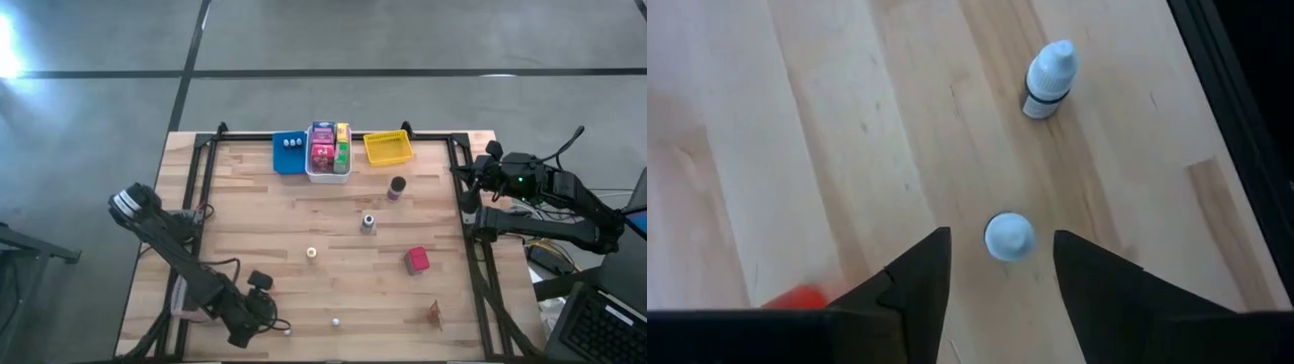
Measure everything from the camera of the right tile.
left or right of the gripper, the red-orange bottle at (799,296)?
Left

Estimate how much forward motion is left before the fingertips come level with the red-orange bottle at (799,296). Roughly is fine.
0.02 metres

